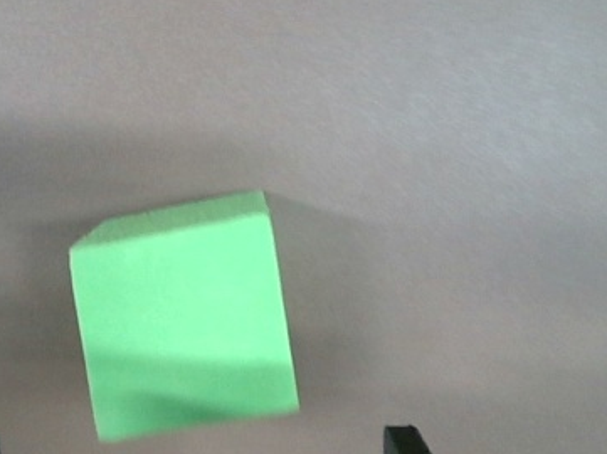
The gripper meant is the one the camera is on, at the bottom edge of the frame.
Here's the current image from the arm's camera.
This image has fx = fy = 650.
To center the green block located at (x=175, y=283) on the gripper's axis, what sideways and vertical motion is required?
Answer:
Shift 0.7 centimeters left and 3.3 centimeters up.
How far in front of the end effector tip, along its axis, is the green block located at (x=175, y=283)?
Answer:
I'd say 2.7 centimeters.
